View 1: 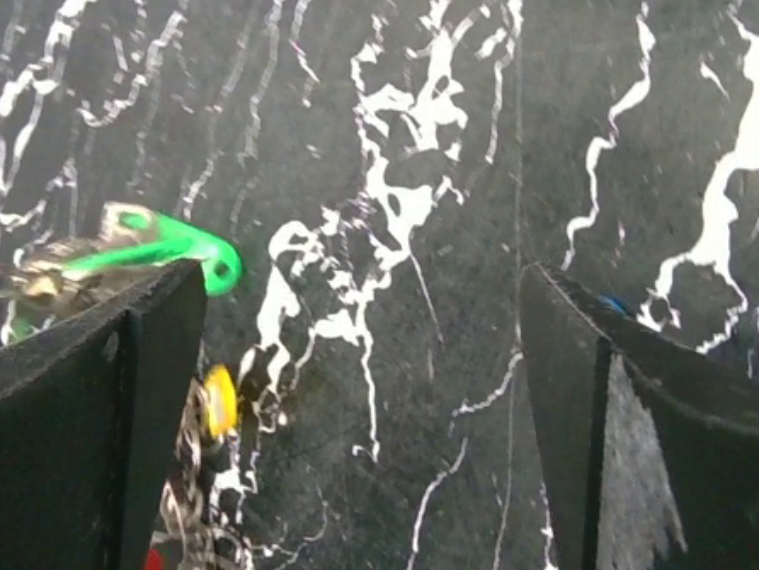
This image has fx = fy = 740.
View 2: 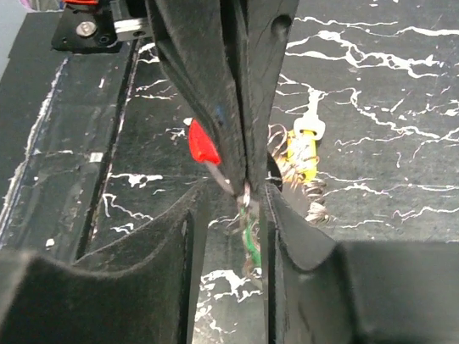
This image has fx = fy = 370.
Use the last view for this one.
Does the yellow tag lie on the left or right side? right
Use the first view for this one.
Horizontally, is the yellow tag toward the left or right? left
